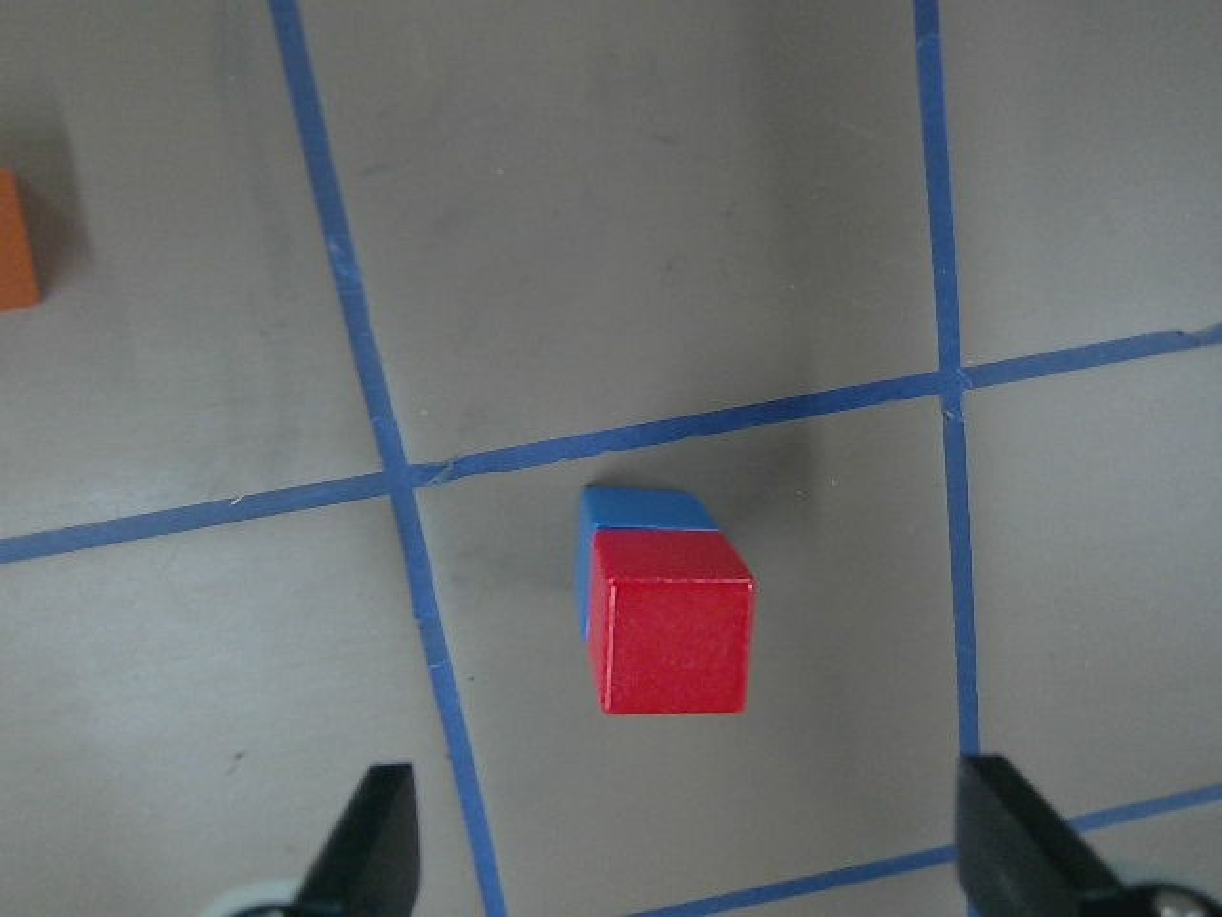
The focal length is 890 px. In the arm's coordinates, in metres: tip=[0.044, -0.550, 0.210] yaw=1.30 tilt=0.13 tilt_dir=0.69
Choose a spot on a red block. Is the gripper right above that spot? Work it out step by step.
Red block: at (673, 597)
Spot straight below the gripper: (604, 552)
Error right in the picture: about 0.019 m
Error up in the picture: about -0.010 m
Picture right, in the arm's axes = (cos(yaw), sin(yaw)) = (cos(1.30), sin(1.30)) = (0.267, 0.964)
Picture up, in the arm's axes = (-sin(yaw), cos(yaw)) = (-0.964, 0.267)
Move = error right * picture right + error up * picture up = 0.019 * (0.267, 0.964) + (-0.010) * (-0.964, 0.267) = (0.015, 0.016) m
New position = tip + move = (0.044, -0.550) + (0.015, 0.016) = (0.059, -0.534) m
Distance to move = sqrt(0.015^2 + 0.016^2) = 0.022 m
Lined up (within 0.02 m)? 0.022 >= 0.02, so no
